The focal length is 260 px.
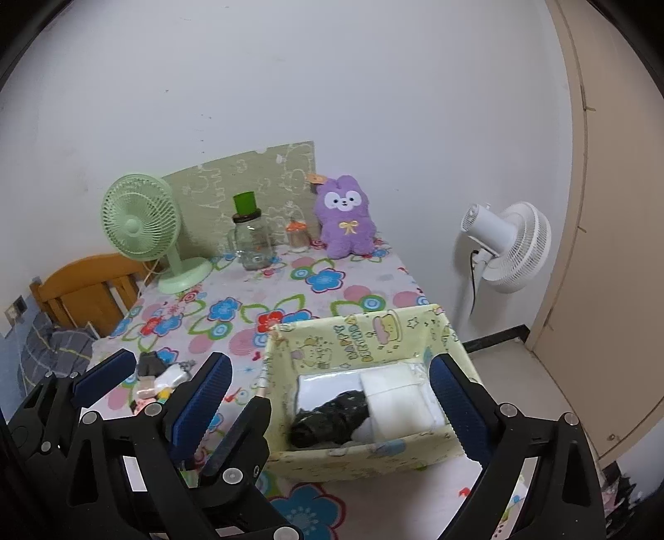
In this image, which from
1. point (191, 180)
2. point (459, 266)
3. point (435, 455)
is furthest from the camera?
point (459, 266)

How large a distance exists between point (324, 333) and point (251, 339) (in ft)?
0.60

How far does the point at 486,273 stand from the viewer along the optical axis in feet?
2.19

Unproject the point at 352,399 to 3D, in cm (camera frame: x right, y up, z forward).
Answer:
(2.4, -12.4, 25.6)

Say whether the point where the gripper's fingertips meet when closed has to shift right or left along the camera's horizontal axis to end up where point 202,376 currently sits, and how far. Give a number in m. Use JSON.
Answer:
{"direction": "left", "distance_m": 0.053}

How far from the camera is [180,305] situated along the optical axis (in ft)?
1.71

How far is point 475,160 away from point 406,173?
0.25 m

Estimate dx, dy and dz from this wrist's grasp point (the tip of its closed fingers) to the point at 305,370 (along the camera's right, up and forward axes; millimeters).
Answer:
(-32, -72, 181)

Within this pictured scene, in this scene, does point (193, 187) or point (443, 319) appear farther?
point (193, 187)

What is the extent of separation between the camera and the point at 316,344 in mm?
288

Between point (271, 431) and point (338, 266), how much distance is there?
1.413ft

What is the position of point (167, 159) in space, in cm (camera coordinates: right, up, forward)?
(-46.3, 35.5, 55.5)

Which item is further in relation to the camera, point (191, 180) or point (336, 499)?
point (191, 180)

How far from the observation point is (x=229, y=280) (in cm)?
58.9

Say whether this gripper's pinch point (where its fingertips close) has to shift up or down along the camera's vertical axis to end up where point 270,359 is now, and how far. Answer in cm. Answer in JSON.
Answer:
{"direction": "down", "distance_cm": 3.7}

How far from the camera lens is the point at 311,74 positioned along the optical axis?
49.1cm

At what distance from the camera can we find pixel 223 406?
0.30 metres

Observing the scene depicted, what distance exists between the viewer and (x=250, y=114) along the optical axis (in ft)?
1.75

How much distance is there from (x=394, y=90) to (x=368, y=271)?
1.652ft

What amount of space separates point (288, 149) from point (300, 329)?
52.4 centimetres

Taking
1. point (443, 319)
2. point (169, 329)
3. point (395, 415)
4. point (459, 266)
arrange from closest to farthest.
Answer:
point (395, 415), point (443, 319), point (169, 329), point (459, 266)

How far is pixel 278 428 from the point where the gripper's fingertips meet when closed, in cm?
12.8

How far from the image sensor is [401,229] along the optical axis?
2.465 feet

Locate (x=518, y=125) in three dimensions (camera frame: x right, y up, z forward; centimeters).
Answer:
(64.5, 54.7, 56.7)

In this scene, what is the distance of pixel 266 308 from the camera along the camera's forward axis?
47.5cm

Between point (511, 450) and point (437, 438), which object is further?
point (437, 438)

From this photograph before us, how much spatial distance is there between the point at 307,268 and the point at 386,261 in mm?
182
